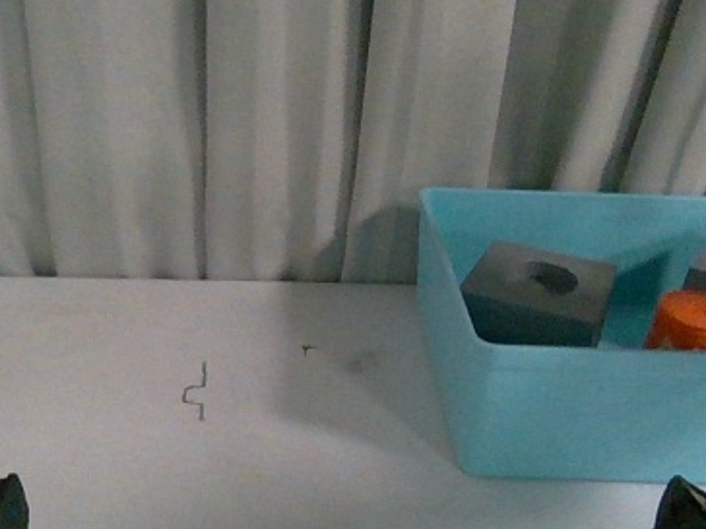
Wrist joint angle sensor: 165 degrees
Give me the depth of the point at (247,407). 52.9 centimeters
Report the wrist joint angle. The wrist joint angle is 165 degrees.
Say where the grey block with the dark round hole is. The grey block is inside the blue bin.
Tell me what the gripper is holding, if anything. The gripper is not holding anything.
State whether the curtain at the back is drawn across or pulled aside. The curtain is drawn across the back of the scene.
